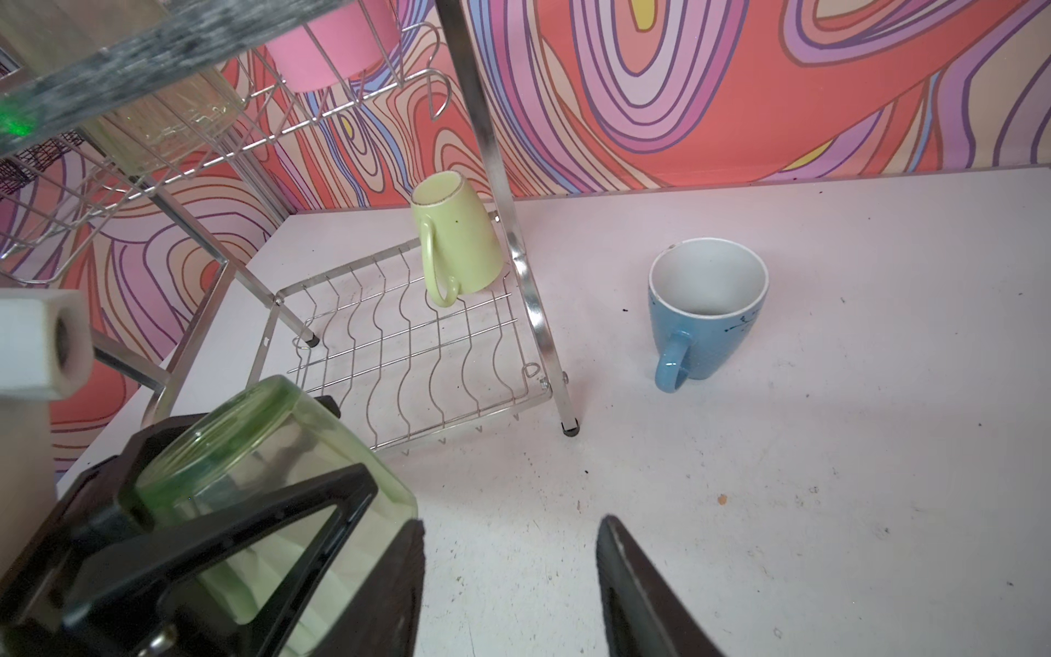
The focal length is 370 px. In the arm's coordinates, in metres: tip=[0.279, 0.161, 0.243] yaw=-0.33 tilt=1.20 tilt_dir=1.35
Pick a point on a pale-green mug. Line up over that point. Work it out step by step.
Pale-green mug: at (455, 244)
Spot straight below the gripper: (584, 621)
Offset right in the image ≈ -0.076 m
Offset up in the image ≈ 0.277 m
Image right, in the arm's axes = (cos(yaw), sin(yaw)) = (cos(-0.33), sin(-0.33)) = (0.946, -0.324)
Image up, in the arm's axes = (-sin(yaw), cos(yaw)) = (0.324, 0.946)
Move = offset right * image right + offset up * image up = -0.076 * (0.946, -0.324) + 0.277 * (0.324, 0.946) = (0.018, 0.287) m
Target = tip + move = (0.279, 0.161) + (0.018, 0.287) = (0.297, 0.448) m
Length of the move = sqrt(0.018^2 + 0.287^2) = 0.288 m
Lined up to begin with (within 0.02 m)? 0.288 >= 0.02, so no
